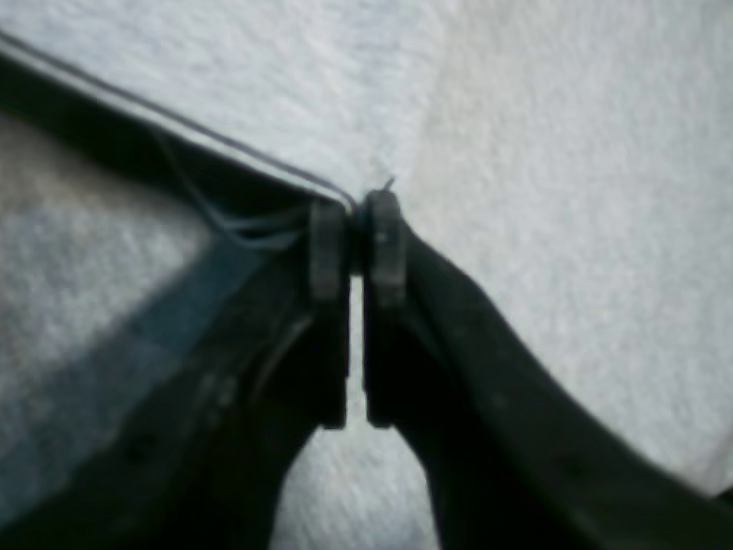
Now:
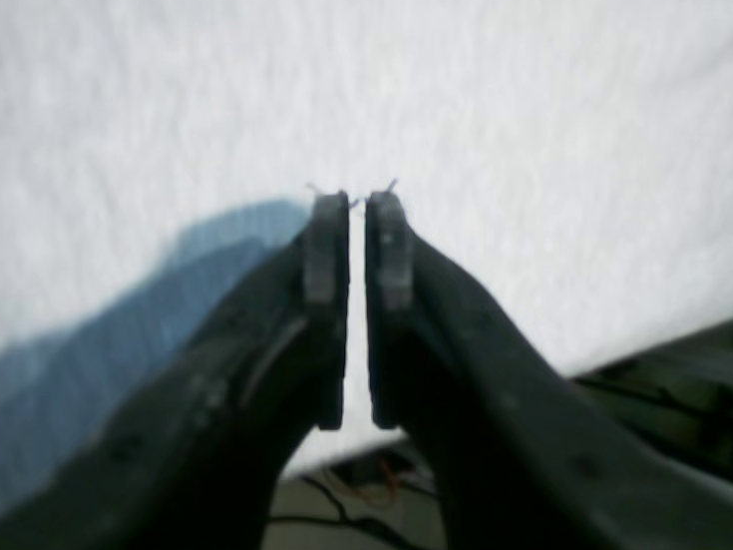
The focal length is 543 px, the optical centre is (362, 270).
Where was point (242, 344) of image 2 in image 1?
on the gripper
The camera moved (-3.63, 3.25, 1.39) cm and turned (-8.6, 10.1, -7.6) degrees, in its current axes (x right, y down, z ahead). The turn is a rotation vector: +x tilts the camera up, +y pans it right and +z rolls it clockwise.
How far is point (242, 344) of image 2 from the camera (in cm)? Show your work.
Match in image 1: it moves with the camera, so can't triangulate
Depth by eye ≈ 7.8 cm
